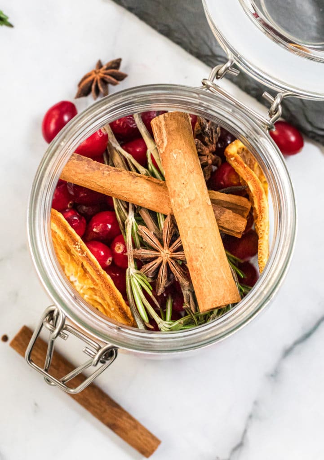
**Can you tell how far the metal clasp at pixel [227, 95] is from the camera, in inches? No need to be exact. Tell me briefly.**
Estimated at 10 inches.

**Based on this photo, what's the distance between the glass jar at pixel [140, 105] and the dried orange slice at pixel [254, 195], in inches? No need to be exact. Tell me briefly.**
Close to 2 inches.

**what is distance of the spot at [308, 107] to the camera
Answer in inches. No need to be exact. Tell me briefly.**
I'd say 13 inches.

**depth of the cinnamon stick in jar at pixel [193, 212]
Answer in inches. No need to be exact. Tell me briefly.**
Its depth is about 10 inches.

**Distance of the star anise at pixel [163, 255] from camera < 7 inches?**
No

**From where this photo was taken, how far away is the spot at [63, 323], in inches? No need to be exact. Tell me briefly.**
The camera is 10 inches from the spot at [63, 323].

